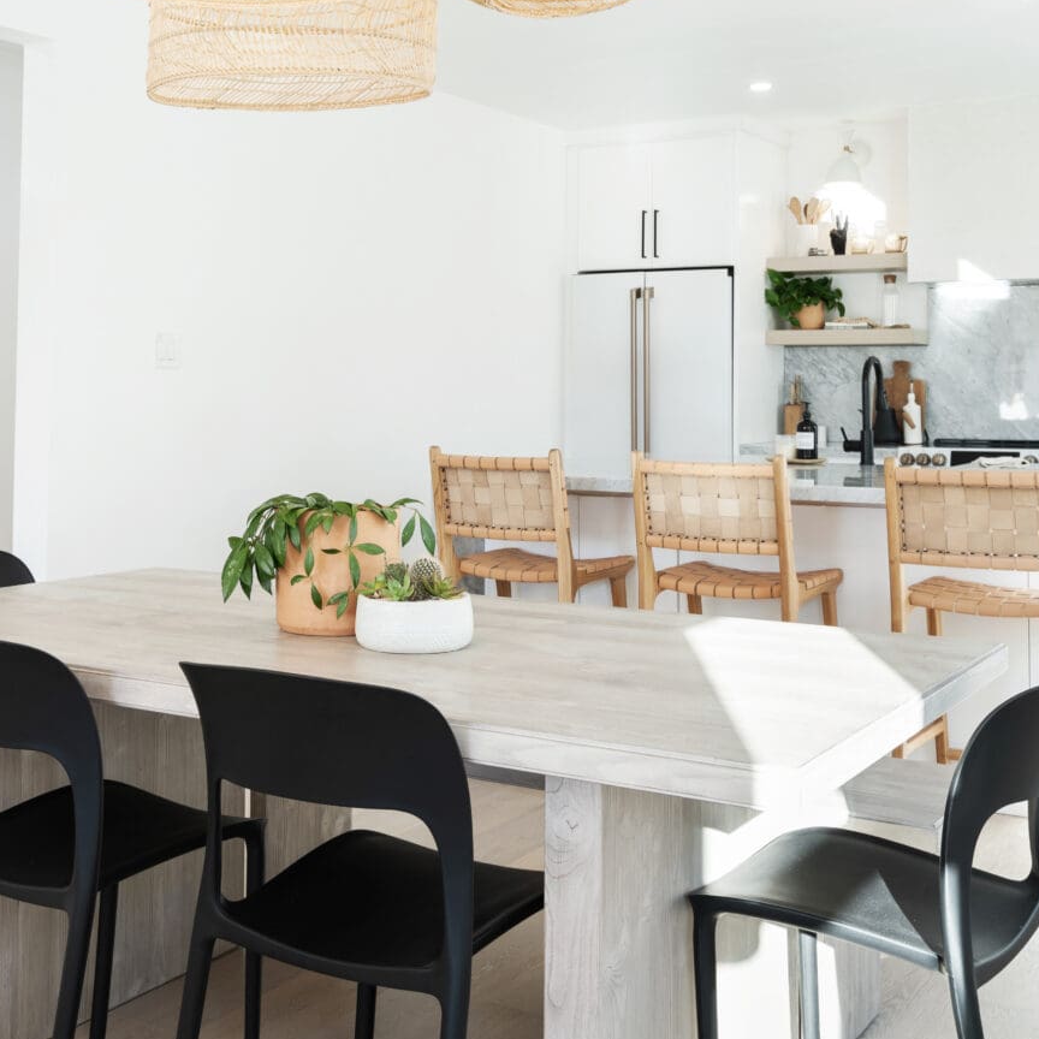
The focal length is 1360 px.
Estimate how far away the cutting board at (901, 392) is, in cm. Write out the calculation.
Opposite edges: (910, 361), (923, 430)
Real span ≈ 31.5 cm
Span in the image = √((923 − 910)² + (430 − 361)²) = 70 px
Distance = focal length × real span ÷ span in the image = 1360 × 31.5 ÷ 70 = 612.0 cm
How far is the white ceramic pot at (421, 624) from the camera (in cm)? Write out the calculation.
Opposite edges: (354, 627), (474, 625)
Real span ≈ 18.4 cm
Span in the image = √((474 − 354)² + (627 − 625)²) = 120 px
Distance = focal length × real span ÷ span in the image = 1360 × 18.4 ÷ 120 = 208.5 cm
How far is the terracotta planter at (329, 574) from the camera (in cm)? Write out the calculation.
Opposite edges: (370, 510), (293, 636)
Real span ≈ 24.5 cm
Span in the image = √((370 − 293)² + (636 − 510)²) = 148 px
Distance = focal length × real span ÷ span in the image = 1360 × 24.5 ÷ 148 = 225.1 cm
